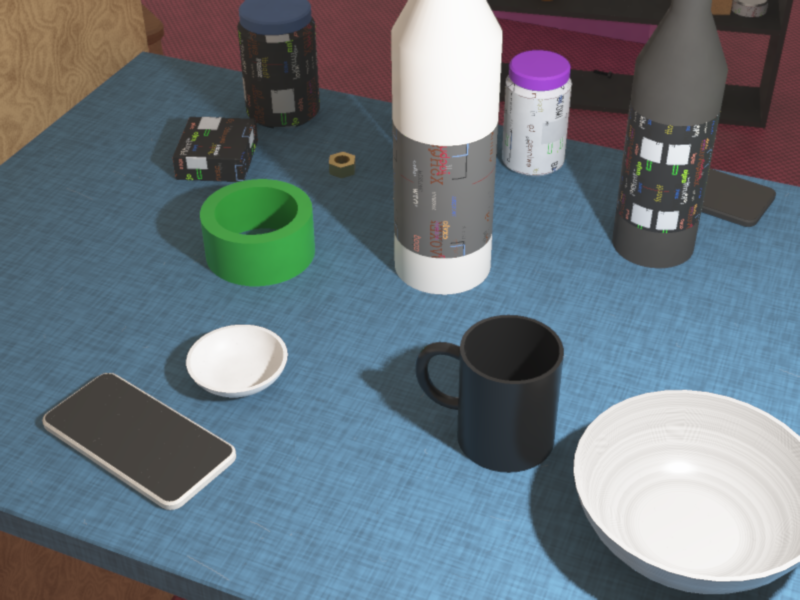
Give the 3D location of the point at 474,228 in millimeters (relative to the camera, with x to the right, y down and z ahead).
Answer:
(64, -62, 1006)

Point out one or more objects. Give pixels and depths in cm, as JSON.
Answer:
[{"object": "bowl", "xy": [693, 490], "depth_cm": 85.7}]

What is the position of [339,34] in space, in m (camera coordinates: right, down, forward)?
(-0.173, -0.760, 3.348)

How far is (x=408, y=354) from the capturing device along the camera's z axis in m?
0.981

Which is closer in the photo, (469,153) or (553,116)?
(469,153)

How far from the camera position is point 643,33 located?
10.709 feet

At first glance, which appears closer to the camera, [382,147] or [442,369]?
[442,369]

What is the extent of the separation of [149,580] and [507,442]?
0.275m

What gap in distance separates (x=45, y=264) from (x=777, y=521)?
675mm

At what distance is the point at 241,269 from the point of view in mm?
1043

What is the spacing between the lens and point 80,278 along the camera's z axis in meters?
1.065

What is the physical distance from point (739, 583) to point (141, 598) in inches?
47.88

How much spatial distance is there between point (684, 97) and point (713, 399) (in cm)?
25.8

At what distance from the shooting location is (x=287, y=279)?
41.71 inches

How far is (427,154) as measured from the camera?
0.953 metres

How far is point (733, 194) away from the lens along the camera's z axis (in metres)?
1.145

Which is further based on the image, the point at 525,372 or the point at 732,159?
the point at 732,159

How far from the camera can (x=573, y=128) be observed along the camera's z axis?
2.940m
